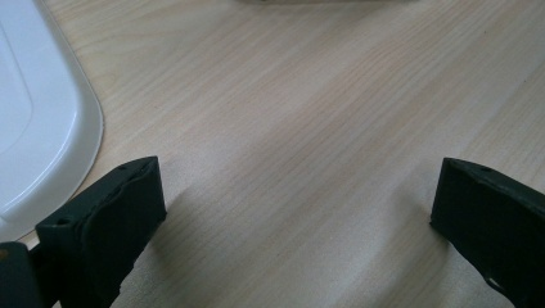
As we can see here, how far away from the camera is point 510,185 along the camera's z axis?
0.067 m

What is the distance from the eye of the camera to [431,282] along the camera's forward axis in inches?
3.49

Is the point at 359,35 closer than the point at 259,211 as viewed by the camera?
No

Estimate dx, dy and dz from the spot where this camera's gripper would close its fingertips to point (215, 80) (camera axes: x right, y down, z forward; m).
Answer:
(-0.035, -0.041, 0.011)

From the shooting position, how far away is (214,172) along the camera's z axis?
0.347 ft

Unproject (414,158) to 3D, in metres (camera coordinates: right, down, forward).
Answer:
(0.055, 0.002, 0.107)

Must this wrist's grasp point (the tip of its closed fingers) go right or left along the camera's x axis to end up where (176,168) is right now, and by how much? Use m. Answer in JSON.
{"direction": "left", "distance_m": 0.046}

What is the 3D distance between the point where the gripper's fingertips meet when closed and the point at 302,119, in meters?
0.022

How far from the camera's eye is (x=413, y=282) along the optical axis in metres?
0.089

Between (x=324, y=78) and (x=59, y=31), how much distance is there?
0.129 m

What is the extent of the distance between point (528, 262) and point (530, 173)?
0.062 metres

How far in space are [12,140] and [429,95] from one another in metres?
0.170

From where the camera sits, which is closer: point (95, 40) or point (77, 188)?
point (77, 188)

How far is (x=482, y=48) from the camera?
13.2 cm

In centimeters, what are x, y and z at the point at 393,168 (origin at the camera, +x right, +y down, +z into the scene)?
(4.6, 0.6, 10.6)

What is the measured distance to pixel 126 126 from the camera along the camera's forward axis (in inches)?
4.52

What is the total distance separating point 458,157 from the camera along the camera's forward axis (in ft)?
0.352

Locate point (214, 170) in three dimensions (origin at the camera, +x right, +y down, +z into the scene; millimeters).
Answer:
(-22, 6, 106)

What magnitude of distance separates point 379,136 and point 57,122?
4.79 inches

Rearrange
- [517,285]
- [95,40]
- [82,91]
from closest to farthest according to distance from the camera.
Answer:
[517,285] < [82,91] < [95,40]

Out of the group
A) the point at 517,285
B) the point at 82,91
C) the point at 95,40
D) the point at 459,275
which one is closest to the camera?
the point at 517,285

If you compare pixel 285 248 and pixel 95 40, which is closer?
pixel 285 248

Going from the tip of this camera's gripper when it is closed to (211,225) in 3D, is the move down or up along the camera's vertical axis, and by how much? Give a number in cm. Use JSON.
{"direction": "down", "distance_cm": 1.7}

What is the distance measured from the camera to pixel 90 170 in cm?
10.6

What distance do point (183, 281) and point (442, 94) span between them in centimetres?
12.6

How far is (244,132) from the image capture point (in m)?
0.113
